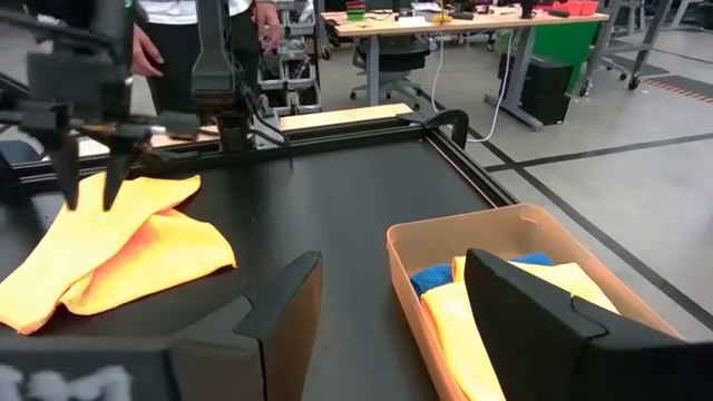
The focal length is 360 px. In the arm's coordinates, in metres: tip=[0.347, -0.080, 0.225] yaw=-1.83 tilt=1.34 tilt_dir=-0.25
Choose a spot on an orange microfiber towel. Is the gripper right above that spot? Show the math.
Orange microfiber towel: at (115, 255)
Going straight down, the gripper lands: below the picture
Offset right in the picture ≈ -0.309 m
Offset up in the picture ≈ 0.239 m
Picture right, in the arm's axes = (cos(yaw), sin(yaw)) = (cos(-1.83), sin(-1.83)) = (-0.256, -0.967)
Picture up, in the arm's axes = (-sin(yaw), cos(yaw)) = (0.967, -0.256)
Move = offset right * picture right + offset up * picture up = -0.309 * (-0.256, -0.967) + 0.239 * (0.967, -0.256) = (0.310, 0.238) m
Target = tip + move = (0.347, -0.080) + (0.310, 0.238) = (0.657, 0.158) m
Distance to move = sqrt(0.310^2 + 0.238^2) = 0.391 m
Lined up (within 0.02 m)? 0.391 >= 0.02, so no
